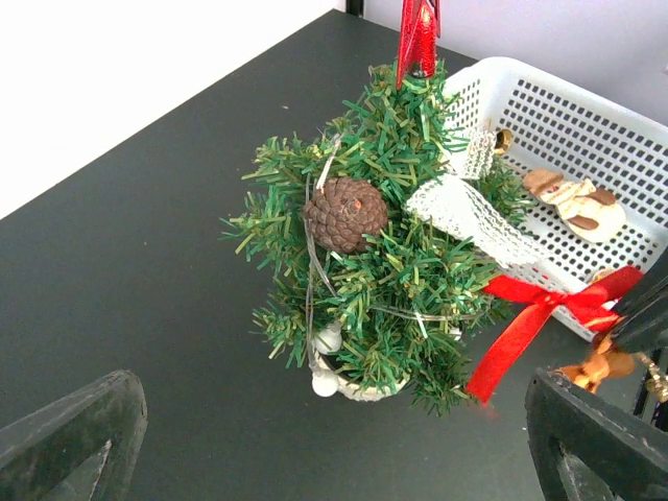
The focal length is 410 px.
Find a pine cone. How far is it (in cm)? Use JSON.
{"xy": [349, 209], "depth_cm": 19.0}
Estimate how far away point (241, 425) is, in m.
0.381
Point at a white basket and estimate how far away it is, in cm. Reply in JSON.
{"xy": [569, 130], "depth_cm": 52.6}
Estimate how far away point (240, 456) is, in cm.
36.5
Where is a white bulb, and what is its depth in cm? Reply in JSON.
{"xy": [326, 381], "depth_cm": 23.3}
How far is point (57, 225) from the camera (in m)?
0.518
